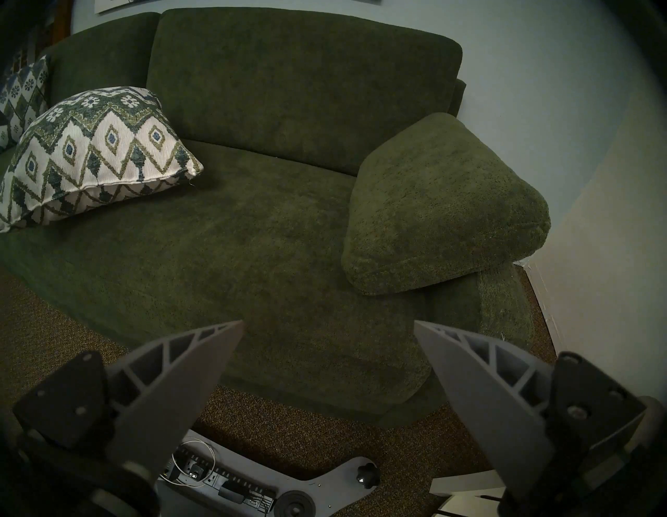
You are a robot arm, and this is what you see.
The distance from the camera to the surface at 348,370 is forty centimetres.
The z-distance from the camera to the surface at 521,213 is twenty-seven centimetres.
The range from the camera to the surface at 409,119 is sixty-seven centimetres.
In this image, the depth of the surface at 364,224 is roughly thirty-eight centimetres.
The camera sees the surface at 570,303 at a depth of one hundred two centimetres.
The depth at the surface at 528,187 is twenty-eight centimetres.
Measured from the camera, the surface at 402,243 is thirty-four centimetres away.
